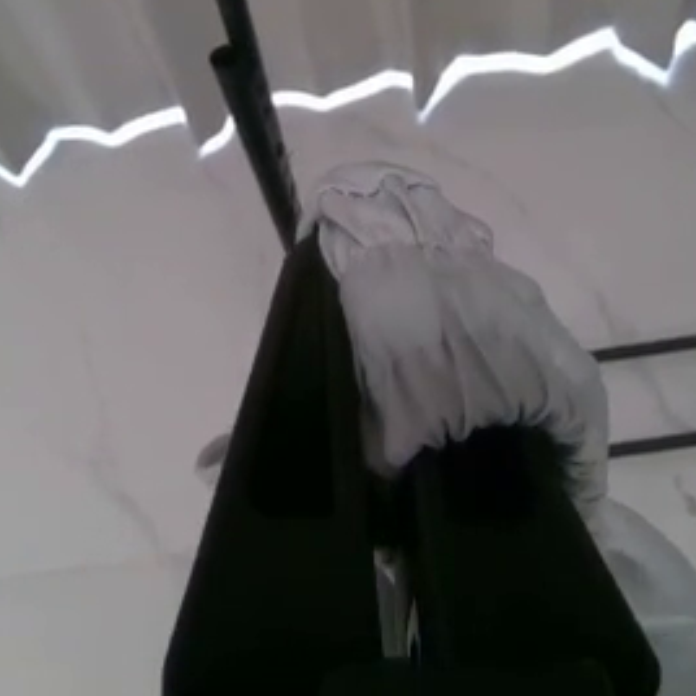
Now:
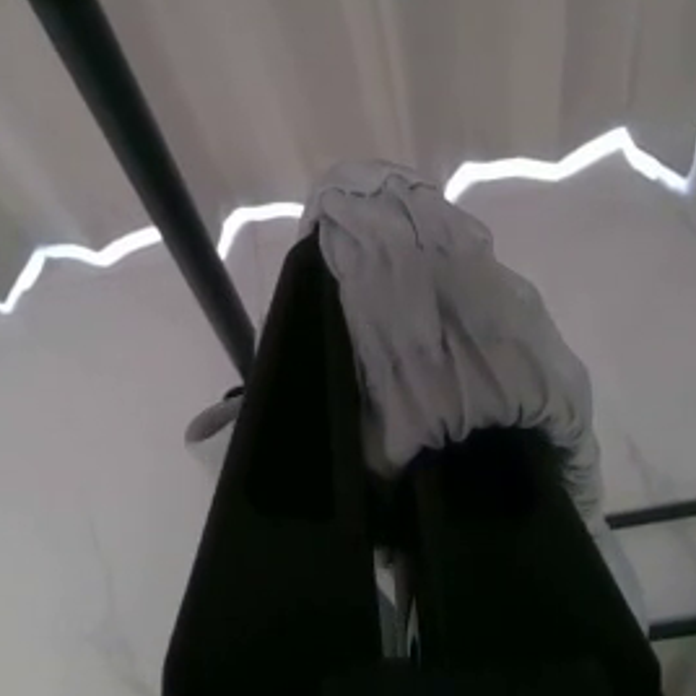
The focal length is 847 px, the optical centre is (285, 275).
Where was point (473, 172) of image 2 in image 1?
[468, 65]
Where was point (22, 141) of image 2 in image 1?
[47, 2]
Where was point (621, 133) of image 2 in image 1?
[609, 33]
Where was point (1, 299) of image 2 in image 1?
[16, 174]
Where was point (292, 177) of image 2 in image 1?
[299, 68]
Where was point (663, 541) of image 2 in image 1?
[625, 377]
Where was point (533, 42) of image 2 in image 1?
out of view
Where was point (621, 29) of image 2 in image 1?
out of view
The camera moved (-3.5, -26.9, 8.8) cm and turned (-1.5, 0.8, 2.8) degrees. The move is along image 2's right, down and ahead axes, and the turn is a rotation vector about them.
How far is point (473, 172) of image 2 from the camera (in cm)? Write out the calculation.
Same point in image 1: (468, 65)
Lens distortion: small
Without the rotation = (468, 65) rotated by (1.5, -0.8, -2.8) degrees = (446, 33)
Shift in y = 33 - 172 = -139 px
Pixels from centre = 33 - 275 = -242 px
Depth = (focal length · move down - pixels from centre · move ahead) / shift = (847 · (-26.9) - (-242) · 8.8) / (-139) = (-22784.3 - (-2129.6)) / (-139) = -20654.7 / (-139) = 148.6 cm
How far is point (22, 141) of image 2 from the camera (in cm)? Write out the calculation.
Same point in image 1: (47, 2)
Lens distortion: small
Without the rotation = (47, 2) rotated by (1.5, -0.8, -2.8) degrees = (18, -11)
Shift in y = -11 - 141 = -152 px
Pixels from centre = -11 - 275 = -286 px
Depth = (focal length · move down - pixels from centre · move ahead) / shift = (847 · (-26.9) - (-286) · 8.8) / (-152) = (-22784.3 - (-2516.8)) / (-152) = -20267.5 / (-152) = 133.3 cm
